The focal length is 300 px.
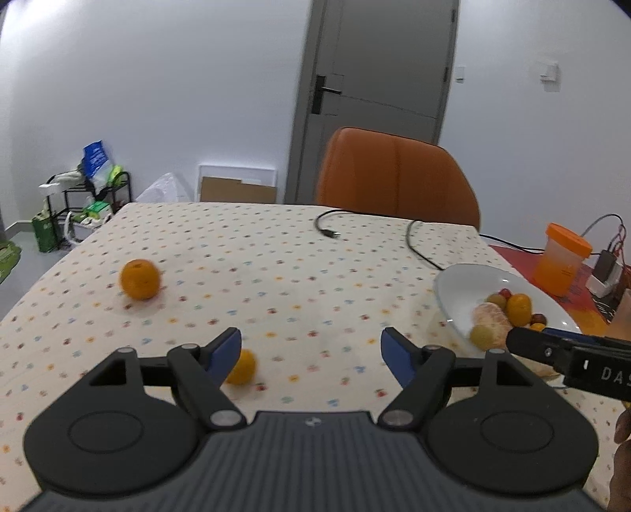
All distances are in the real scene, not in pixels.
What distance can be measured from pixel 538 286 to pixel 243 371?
1.637 ft

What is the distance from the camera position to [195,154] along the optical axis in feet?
4.997

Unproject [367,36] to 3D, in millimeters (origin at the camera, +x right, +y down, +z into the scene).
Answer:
(304, -1275, 1264)

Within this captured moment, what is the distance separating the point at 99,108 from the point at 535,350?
2.118m

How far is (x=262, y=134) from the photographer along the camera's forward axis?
151.6 centimetres

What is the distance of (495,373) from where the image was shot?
72 mm

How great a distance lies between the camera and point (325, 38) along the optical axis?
1.258 metres

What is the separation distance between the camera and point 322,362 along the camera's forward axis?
0.733 ft

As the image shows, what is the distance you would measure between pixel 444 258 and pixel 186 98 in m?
1.603

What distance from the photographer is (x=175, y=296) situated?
0.266 meters

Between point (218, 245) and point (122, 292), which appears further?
point (218, 245)

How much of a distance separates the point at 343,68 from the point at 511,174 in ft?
3.403

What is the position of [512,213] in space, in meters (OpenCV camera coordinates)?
(0.835, -0.209, 1.010)

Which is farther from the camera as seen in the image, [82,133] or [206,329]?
[82,133]

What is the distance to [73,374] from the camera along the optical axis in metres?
0.158

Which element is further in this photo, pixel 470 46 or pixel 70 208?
pixel 70 208

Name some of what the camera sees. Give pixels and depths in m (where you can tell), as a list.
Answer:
- spotted tablecloth (276,275): 0.322 m
- round orange mandarin (140,279): 0.238 m
- small orange kumquat (241,367)

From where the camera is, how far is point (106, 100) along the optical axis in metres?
1.255
